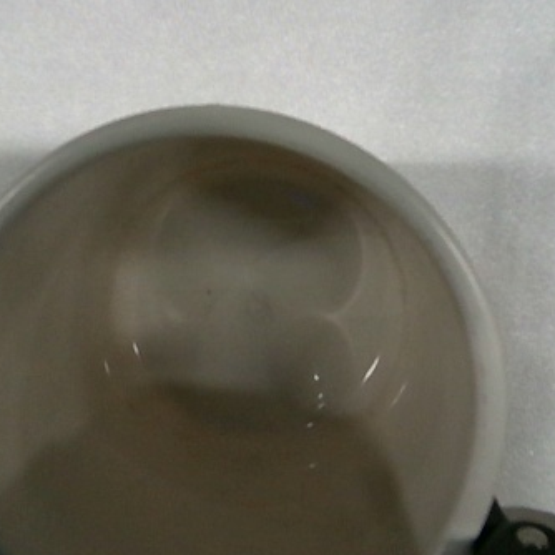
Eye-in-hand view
Input: how far left-right is the cup near (216, 391) relative to the hand
(Unit: cm) Return JSON. Count right as positive.
Output: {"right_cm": -0.7}
Input: Distance from the jaw tips to the cup near (216, 391) along the approach axis in cm? Return JSON.
Output: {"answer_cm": 1.1}
